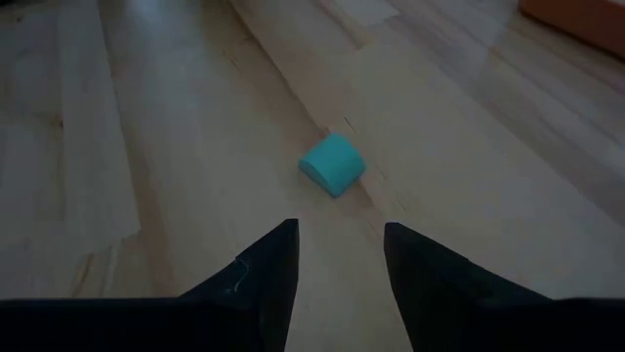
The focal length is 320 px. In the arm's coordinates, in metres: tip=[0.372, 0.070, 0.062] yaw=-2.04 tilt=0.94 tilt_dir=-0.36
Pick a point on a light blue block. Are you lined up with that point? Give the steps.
Light blue block: pixel (332, 163)
Where the gripper would land if lowered straight down: (355, 288)
Offset right in the image ≈ -0.010 m
Offset up in the image ≈ 0.072 m
Image right, in the arm's axes = (cos(yaw), sin(yaw)) = (cos(-2.04), sin(-2.04)) = (-0.452, -0.892)
Image up, in the arm's axes = (-sin(yaw), cos(yaw)) = (0.892, -0.452)
Move = offset right · image right + offset up · image up = -0.010 · (-0.452, -0.892) + 0.072 · (0.892, -0.452) = (0.069, -0.024) m
Goal = tip + move = (0.372, 0.070) + (0.069, -0.024) = (0.441, 0.046) m
Distance to move = √(0.069² + (-0.024)²) = 0.073 m
Lined up (within 0.02 m)? 0.073 ≥ 0.02, so no
